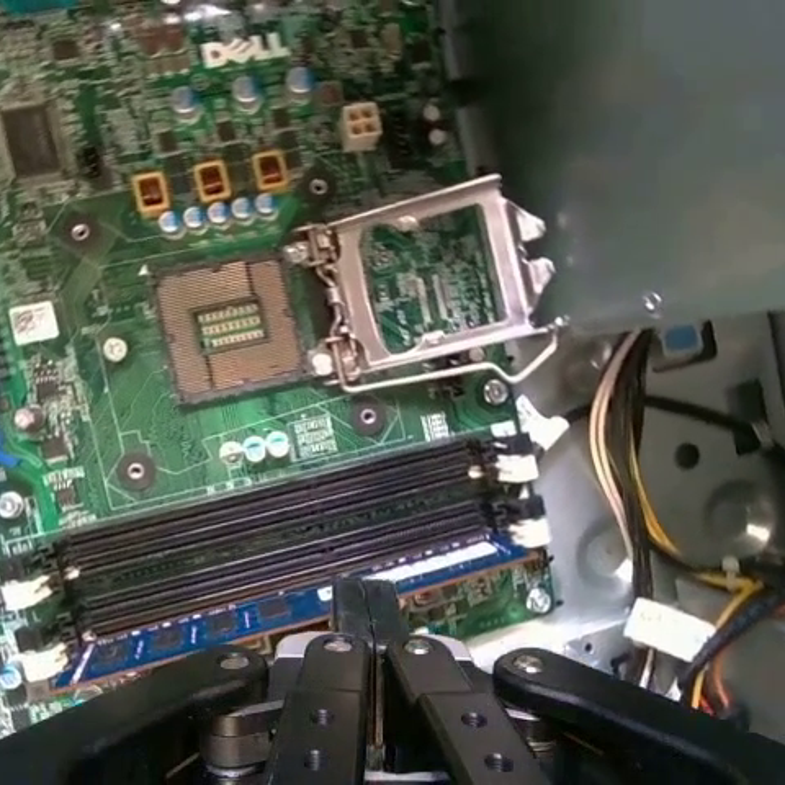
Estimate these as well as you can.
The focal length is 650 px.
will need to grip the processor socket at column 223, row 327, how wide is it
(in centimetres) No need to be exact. 4 centimetres.
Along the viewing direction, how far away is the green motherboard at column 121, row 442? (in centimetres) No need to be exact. 20 centimetres.
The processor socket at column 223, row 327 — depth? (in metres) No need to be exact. 0.20 metres.
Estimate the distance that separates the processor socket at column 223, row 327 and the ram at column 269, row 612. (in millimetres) 87 millimetres.
